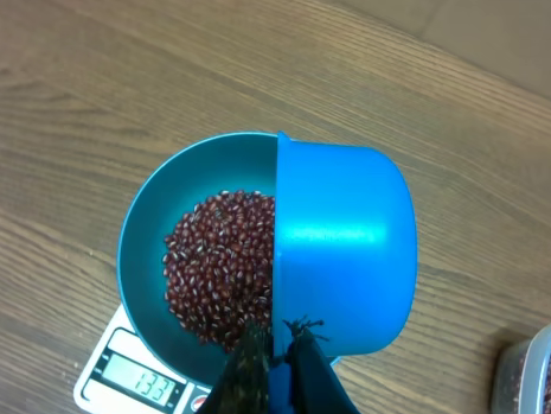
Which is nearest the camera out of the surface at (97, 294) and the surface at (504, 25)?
the surface at (97, 294)
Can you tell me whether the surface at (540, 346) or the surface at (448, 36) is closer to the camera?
the surface at (540, 346)
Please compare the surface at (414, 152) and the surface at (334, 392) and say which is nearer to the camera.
the surface at (334, 392)
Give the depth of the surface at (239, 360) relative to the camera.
7.3 cm
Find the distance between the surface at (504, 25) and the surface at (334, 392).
46.4 cm
